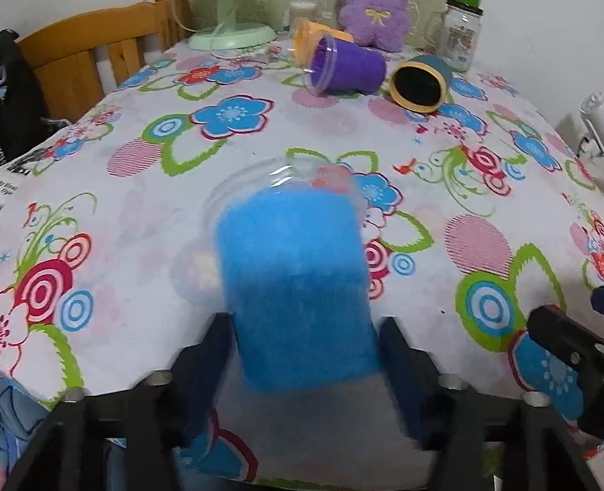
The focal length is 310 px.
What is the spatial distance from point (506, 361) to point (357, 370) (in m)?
0.10

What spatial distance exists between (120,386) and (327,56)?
1.063 ft

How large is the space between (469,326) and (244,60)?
0.45 metres

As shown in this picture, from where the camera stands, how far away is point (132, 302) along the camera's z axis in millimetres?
153

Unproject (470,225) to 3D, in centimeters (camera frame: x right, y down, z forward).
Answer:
(12.4, -1.4, 20.1)

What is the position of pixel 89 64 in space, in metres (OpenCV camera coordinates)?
(-0.572, -0.482, 0.565)

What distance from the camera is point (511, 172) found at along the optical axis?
25.1 cm

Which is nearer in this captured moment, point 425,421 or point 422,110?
point 425,421

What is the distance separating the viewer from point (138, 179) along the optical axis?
21.8cm

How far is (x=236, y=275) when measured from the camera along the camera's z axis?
0.364 feet

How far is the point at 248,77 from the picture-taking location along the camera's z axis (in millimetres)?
351

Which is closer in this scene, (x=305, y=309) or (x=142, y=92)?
(x=305, y=309)

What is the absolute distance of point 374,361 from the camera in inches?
4.14

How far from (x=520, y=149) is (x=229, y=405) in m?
0.39

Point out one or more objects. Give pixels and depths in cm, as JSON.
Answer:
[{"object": "blue cup", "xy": [294, 286], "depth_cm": 10.4}]

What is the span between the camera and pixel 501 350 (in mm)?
141

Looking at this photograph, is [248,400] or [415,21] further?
[415,21]

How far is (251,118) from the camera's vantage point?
27.8cm
